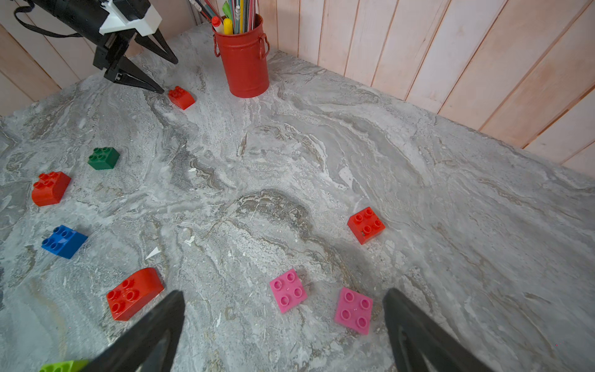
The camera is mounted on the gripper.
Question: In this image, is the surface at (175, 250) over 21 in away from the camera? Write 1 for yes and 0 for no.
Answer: 0

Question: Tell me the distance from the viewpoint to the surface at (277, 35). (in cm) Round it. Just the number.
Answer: 56

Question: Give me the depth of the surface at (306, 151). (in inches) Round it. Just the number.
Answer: 14

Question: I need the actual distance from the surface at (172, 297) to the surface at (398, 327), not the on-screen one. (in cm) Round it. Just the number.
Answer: 9

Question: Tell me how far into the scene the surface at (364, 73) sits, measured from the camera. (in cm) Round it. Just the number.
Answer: 45

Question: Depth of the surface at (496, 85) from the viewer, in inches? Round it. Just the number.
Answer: 13

